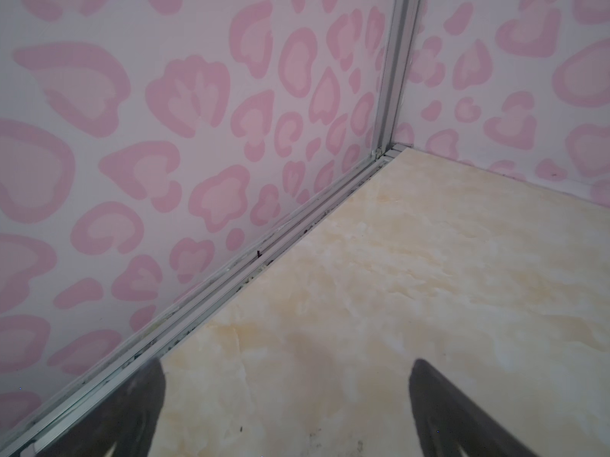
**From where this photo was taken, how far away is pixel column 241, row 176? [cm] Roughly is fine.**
Approximately 36cm.

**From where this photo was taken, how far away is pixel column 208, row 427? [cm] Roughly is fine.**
Approximately 20cm.

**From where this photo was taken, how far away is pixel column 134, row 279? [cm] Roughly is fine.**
Approximately 30cm.

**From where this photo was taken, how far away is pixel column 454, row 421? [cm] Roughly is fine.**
Approximately 7cm.

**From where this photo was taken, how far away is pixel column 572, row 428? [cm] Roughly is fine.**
Approximately 20cm.

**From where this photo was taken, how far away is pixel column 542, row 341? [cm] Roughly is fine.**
Approximately 25cm.

